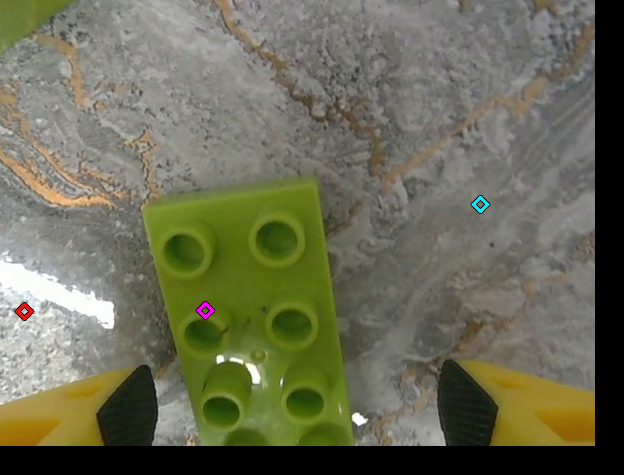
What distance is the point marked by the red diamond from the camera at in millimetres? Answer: roughly 97 mm
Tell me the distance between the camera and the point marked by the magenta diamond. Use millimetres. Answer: roughly 82 mm
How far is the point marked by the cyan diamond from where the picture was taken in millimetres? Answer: roughly 87 mm
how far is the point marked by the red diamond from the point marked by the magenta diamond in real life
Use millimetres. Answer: roughly 46 mm
